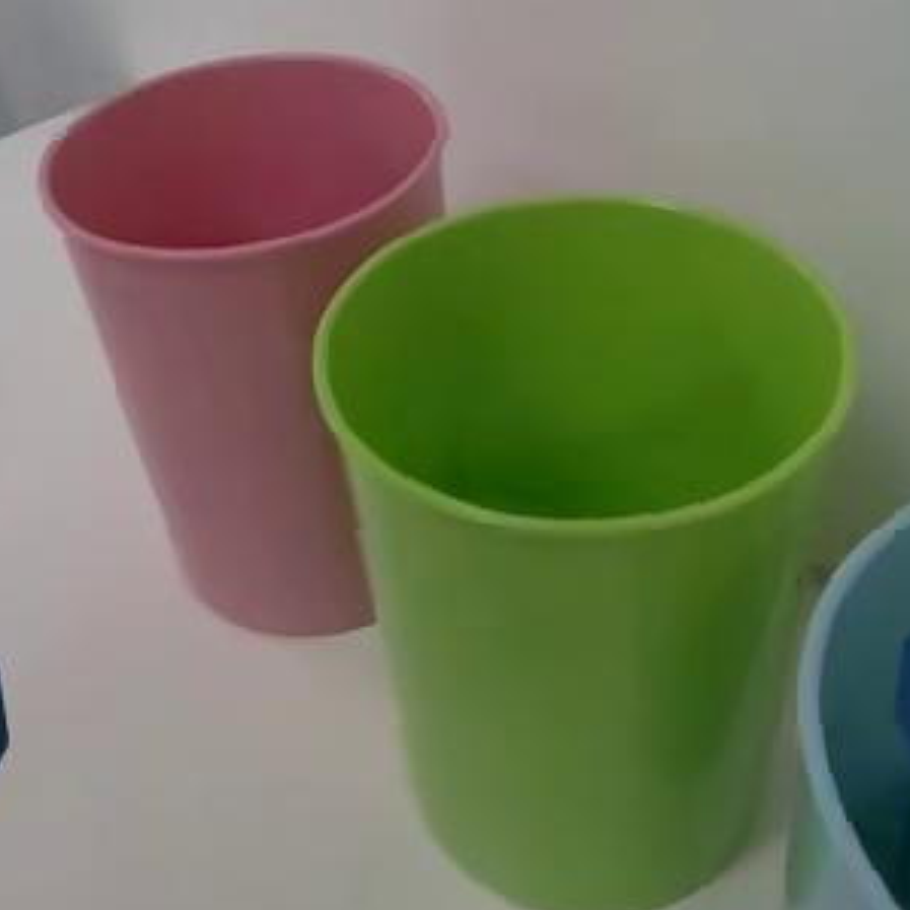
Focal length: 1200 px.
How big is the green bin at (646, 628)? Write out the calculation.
Actual size ≈ 26.1 cm
Edges: (545, 202), (710, 879)
Apparent size = sqrt((710 - 545)^2 + (879 - 202)^2) = 697 px
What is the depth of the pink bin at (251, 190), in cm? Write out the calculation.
Actual size ≈ 23.5 cm
Edges: (178, 554), (264, 56)
Apparent size = sqrt((264 - 178)^2 + (554 - 56)^2) = 505 px
Depth = focal length * actual size / apparent size = 1200 * 23.5 / 505 = 55.8 cm
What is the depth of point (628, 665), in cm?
34.9
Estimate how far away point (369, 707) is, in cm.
53.1
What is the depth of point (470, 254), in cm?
43.3
